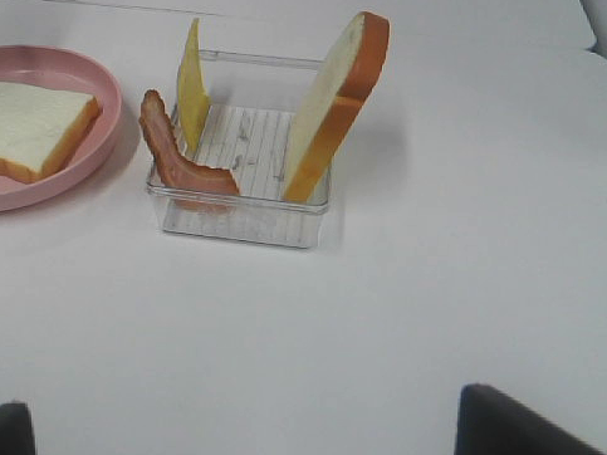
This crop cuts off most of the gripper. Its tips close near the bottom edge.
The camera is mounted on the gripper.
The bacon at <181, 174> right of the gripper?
no
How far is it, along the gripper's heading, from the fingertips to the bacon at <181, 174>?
Around 36.2 cm forward.
